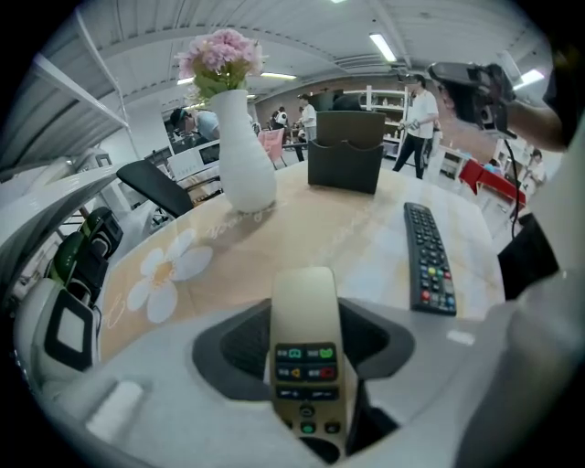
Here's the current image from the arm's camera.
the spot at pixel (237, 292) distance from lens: 0.14 m
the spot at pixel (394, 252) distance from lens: 0.16 m
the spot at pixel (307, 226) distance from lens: 0.21 m
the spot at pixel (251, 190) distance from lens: 0.22 m
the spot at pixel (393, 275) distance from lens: 0.14 m
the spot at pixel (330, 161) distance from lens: 0.28 m
